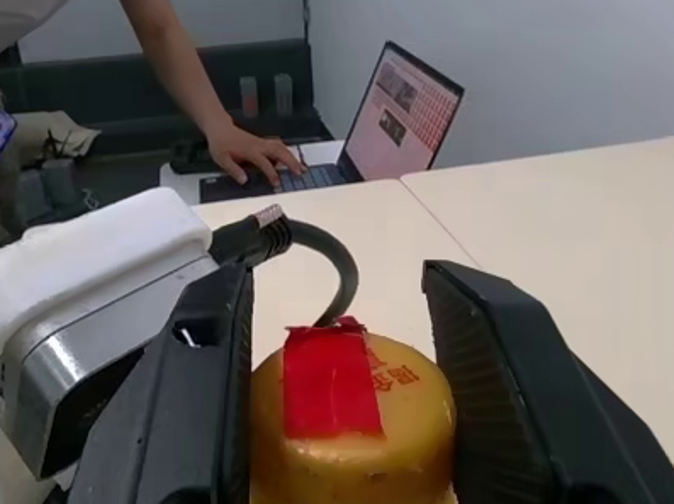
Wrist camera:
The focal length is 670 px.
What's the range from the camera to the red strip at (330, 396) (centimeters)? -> 8.3 cm
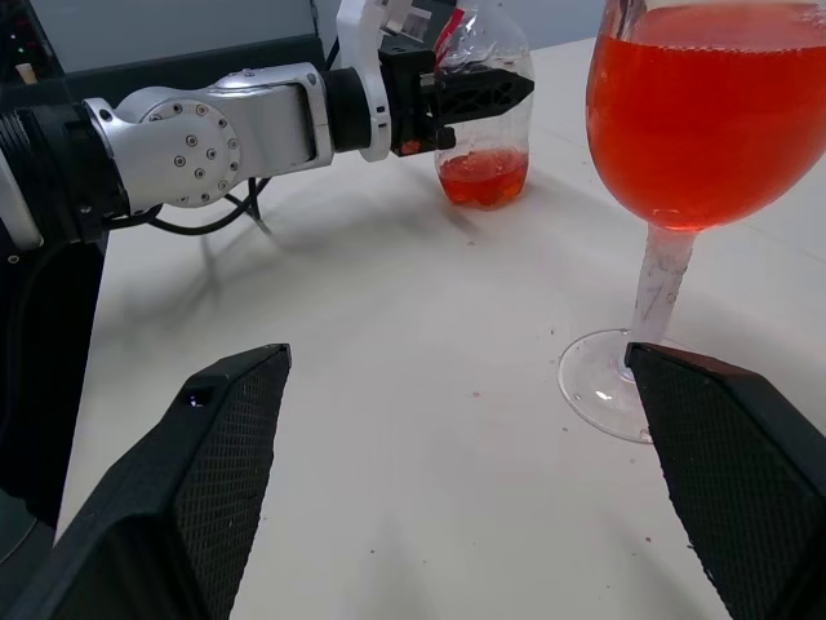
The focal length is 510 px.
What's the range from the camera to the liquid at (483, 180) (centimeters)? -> 36.7 cm
